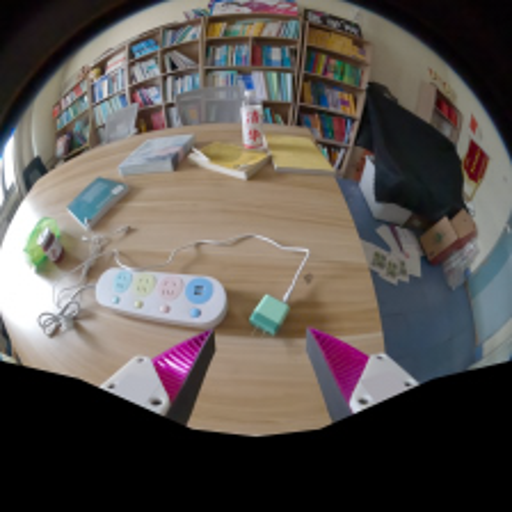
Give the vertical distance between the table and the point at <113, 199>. 1.7 centimeters.
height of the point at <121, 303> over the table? 3.0 centimeters.
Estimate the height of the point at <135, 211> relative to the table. 0.0 centimeters.
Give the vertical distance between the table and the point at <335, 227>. 0.0 centimeters.
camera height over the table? 27.9 centimeters.
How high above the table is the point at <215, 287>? 3.1 centimeters.
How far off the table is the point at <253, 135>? 7.2 centimeters.
